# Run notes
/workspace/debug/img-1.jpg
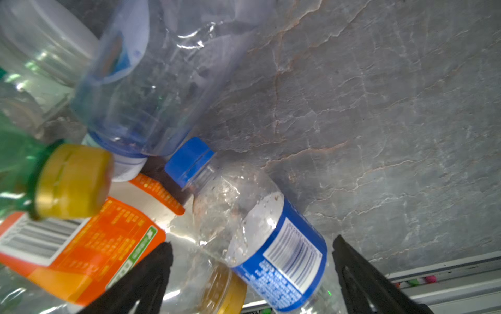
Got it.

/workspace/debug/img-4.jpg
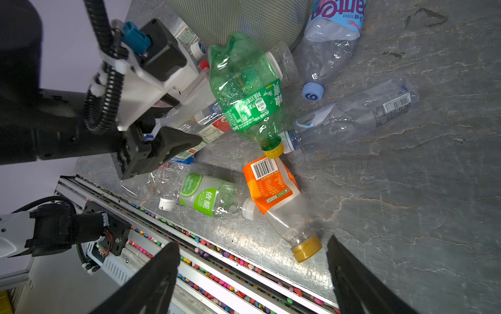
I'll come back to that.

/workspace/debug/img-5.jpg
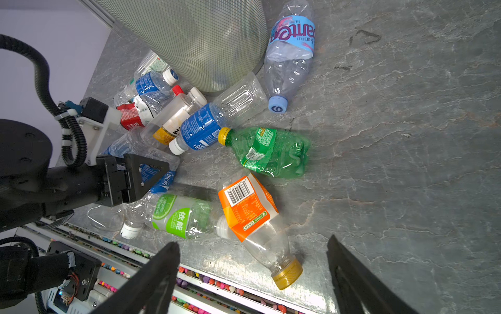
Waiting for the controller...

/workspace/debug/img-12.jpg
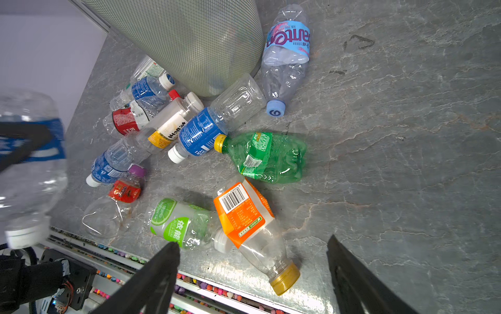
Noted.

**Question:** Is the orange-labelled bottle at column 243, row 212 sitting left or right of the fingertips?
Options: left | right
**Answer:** left

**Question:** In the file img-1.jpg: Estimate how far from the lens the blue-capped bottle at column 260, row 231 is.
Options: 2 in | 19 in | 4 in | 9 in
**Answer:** 4 in

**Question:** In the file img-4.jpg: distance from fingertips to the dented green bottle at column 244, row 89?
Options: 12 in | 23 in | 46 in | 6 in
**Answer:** 6 in

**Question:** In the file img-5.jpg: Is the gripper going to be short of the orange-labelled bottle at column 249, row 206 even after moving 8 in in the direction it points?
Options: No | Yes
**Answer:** No

